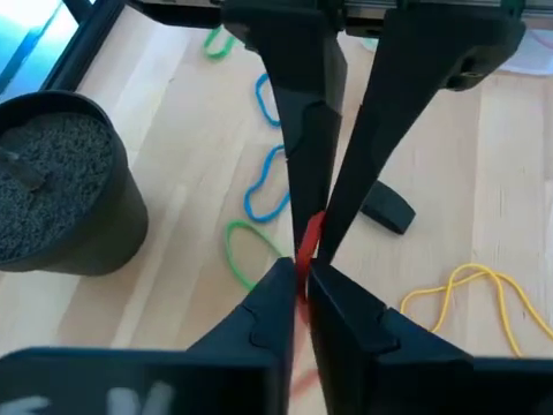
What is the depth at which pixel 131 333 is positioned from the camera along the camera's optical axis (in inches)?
10.44

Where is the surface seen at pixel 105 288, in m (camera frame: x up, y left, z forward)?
(-0.063, 0.133, 0.281)

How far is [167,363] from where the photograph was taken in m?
0.034

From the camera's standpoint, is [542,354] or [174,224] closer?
[542,354]

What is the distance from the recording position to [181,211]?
0.304 m

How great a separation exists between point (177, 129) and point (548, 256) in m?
0.307

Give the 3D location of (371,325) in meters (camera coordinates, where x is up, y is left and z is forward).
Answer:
(-0.021, -0.017, 0.067)

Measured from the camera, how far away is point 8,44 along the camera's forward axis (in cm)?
174.9

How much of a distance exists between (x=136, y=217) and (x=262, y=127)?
136 mm

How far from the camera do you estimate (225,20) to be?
105 millimetres

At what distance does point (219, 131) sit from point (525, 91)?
263mm

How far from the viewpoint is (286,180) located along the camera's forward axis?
0.308 metres

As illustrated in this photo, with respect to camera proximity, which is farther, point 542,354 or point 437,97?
point 437,97

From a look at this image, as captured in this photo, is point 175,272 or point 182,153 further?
point 182,153

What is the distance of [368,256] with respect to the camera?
276 mm

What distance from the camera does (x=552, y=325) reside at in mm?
247

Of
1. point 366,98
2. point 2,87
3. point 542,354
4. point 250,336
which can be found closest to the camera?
point 250,336

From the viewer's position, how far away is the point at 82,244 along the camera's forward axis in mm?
215

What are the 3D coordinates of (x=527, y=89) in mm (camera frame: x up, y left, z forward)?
(100, -211, 325)

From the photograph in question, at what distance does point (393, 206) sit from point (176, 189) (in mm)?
174

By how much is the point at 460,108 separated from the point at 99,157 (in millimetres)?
287

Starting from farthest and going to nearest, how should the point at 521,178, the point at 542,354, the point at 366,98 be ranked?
the point at 521,178 → the point at 542,354 → the point at 366,98

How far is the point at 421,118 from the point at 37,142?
29.6 cm
